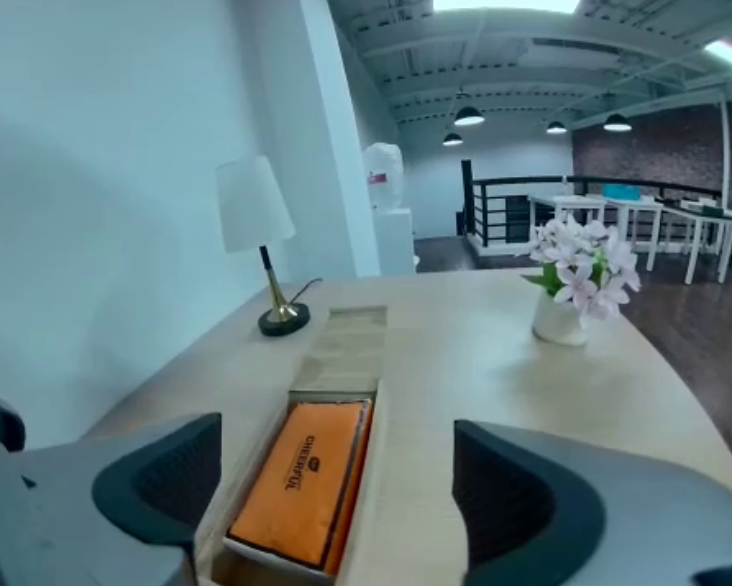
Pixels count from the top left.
Prompt: What's the z-distance of point 560,247 from the camera? Answer in millimetres.
Response: 325

Prompt: If I'm looking through this camera, how far away is point 412,176? Answer in millimetres.
Response: 4936

Prompt: Between the tissue pack located at 302,480 and the container located at 342,360, how far is it? Answer in millimetres.
Response: 164

Prompt: Can you tell if the container located at 342,360 is closer to the camera than point 486,148? Answer yes or no.
Response: Yes.

Prompt: Report the depth value at the tissue pack located at 302,480. Answer in millimetres.
Response: 162

